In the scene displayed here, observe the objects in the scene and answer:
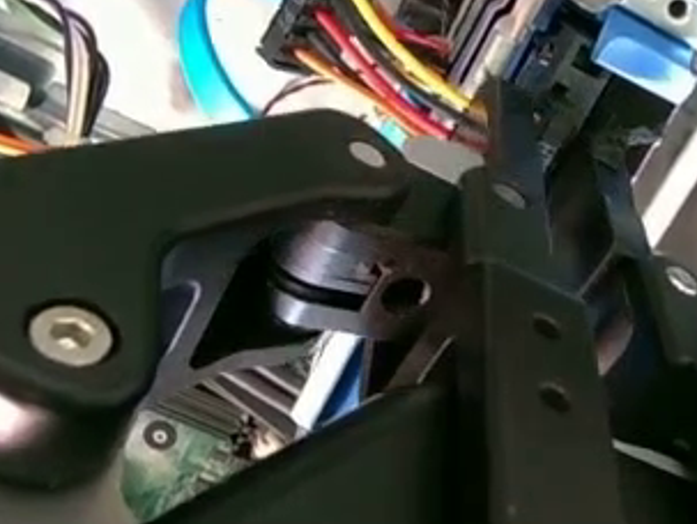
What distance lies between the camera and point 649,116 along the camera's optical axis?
0.509ft

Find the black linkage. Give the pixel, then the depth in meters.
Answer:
[518,366], 0.085 meters

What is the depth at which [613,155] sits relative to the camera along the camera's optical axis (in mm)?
152

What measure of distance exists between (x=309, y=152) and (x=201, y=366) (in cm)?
2.7

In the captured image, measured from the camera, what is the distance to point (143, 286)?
0.262ft

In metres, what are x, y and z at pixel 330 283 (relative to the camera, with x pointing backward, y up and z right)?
(-0.111, -0.003, -0.002)

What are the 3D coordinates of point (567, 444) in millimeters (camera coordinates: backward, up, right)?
(-78, -16, 19)

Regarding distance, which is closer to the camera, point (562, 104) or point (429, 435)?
point (429, 435)

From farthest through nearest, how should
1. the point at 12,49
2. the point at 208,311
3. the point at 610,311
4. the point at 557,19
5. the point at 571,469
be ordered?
the point at 12,49
the point at 557,19
the point at 610,311
the point at 208,311
the point at 571,469

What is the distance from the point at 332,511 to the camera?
7.2 centimetres

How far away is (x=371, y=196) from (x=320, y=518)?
0.144ft

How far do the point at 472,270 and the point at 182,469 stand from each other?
0.274 meters

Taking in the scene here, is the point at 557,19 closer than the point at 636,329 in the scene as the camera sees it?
No

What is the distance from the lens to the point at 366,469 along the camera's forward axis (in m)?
0.077

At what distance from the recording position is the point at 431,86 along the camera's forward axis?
5.87 inches

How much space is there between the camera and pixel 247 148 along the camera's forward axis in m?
0.103

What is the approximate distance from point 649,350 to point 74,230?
67 millimetres

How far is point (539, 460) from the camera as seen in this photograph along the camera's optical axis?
75 mm
